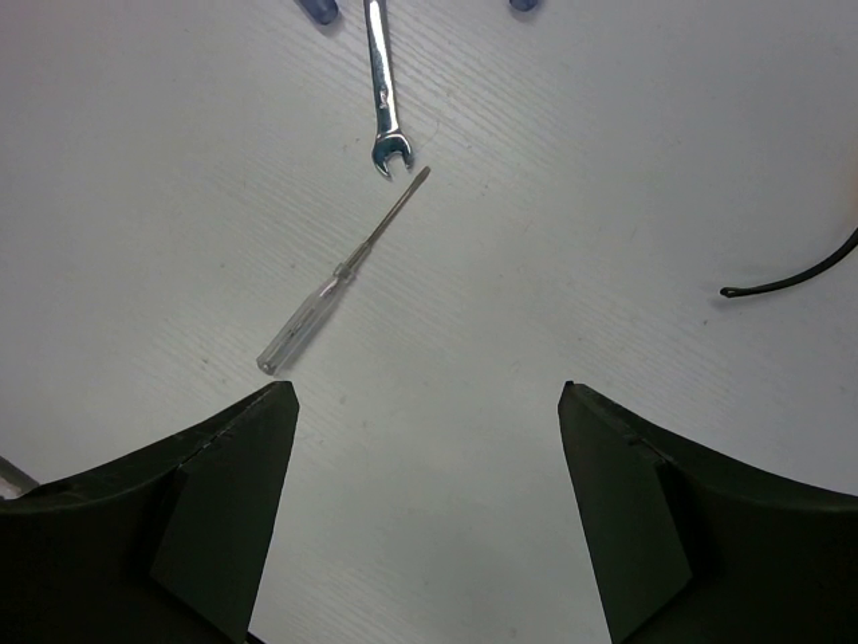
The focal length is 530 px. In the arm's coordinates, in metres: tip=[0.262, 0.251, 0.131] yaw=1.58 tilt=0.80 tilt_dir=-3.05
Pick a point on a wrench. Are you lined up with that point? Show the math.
Wrench: at (392, 141)
Going straight down, the gripper lands at: (449, 344)
Gap right in the picture: about -0.028 m
Gap up in the picture: about 0.103 m
Picture right, in the arm's axes = (cos(yaw), sin(yaw)) = (cos(1.58), sin(1.58)) = (-0.009, 1.000)
Picture up, in the arm's axes = (-sin(yaw), cos(yaw)) = (-1.000, -0.009)
Move = gap right * picture right + gap up * picture up = -0.028 * (-0.009, 1.000) + 0.103 * (-1.000, -0.009) = (-0.103, -0.029) m
Goal = tip + move = (0.262, 0.251) + (-0.103, -0.029) = (0.159, 0.222) m
Distance to move = sqrt((-0.103)^2 + (-0.029)^2) = 0.107 m
Lined up (within 0.02 m)? 0.107 >= 0.02, so no
